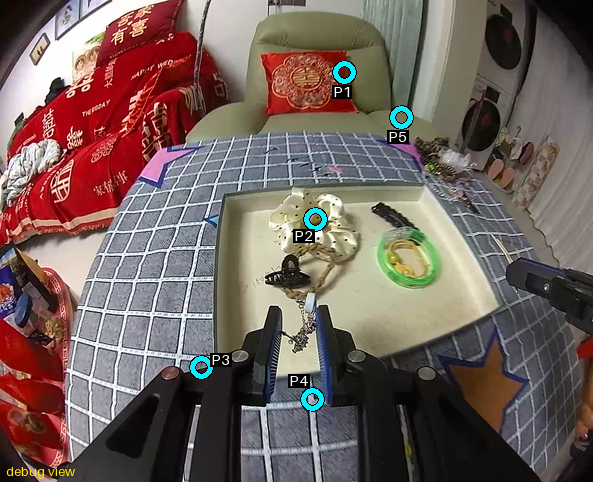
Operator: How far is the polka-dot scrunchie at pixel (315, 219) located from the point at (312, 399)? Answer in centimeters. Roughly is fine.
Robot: ~18 centimetres
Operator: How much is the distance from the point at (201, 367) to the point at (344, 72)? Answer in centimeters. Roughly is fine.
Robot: ~121 centimetres
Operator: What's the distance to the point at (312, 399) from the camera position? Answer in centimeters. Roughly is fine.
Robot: ~16 centimetres
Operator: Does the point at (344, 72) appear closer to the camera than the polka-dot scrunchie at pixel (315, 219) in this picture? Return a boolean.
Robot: false
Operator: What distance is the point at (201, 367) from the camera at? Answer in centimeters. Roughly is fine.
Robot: ~17 centimetres
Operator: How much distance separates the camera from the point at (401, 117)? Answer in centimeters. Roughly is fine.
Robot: ~82 centimetres
